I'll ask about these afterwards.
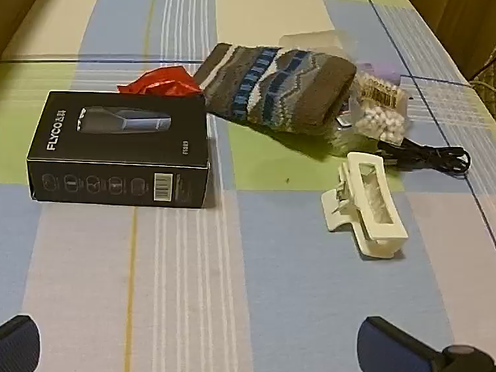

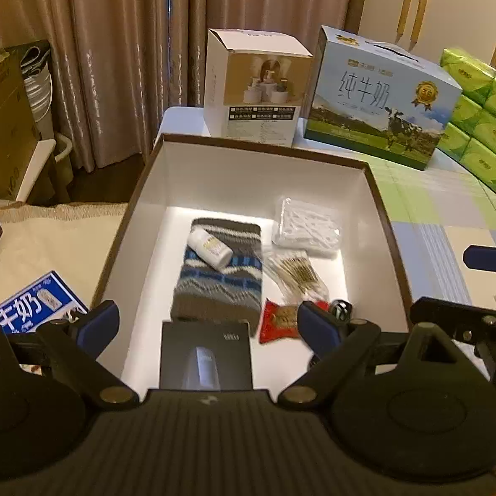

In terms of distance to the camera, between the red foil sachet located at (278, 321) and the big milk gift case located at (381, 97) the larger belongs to the big milk gift case.
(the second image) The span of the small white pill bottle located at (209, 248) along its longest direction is 5.4 cm.
